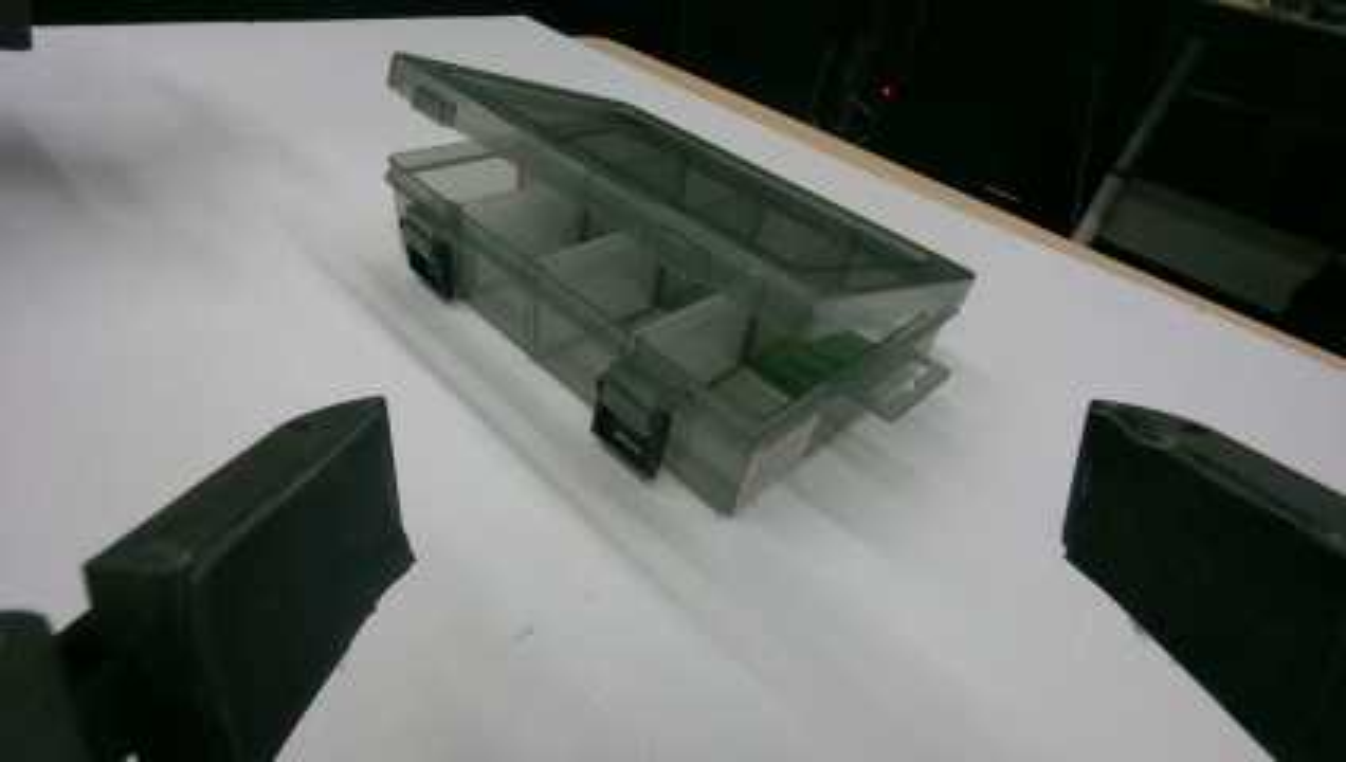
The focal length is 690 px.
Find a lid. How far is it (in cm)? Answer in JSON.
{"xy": [655, 195], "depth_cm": 20.0}
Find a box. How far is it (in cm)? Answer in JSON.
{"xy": [772, 309], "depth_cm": 17.4}
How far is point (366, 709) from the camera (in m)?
0.15
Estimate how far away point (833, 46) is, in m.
1.63
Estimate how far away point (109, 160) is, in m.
0.32
